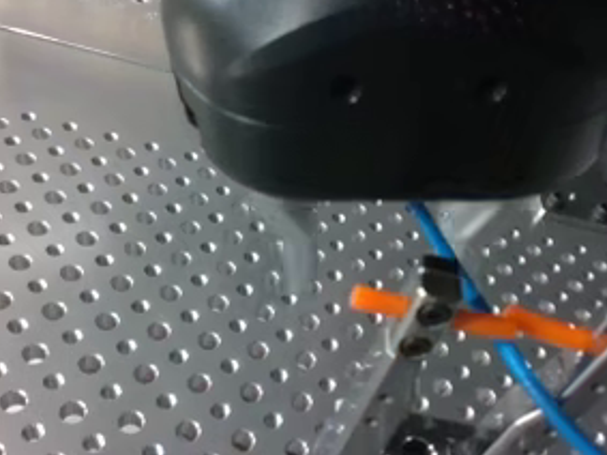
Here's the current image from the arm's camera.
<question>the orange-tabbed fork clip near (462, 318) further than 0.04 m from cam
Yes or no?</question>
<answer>Yes</answer>
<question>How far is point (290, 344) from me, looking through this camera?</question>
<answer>0.271 m</answer>
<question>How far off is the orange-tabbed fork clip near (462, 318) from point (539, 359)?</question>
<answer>0.234 m</answer>
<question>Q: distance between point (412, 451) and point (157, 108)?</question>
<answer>0.284 m</answer>
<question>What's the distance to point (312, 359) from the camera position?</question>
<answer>0.270 m</answer>
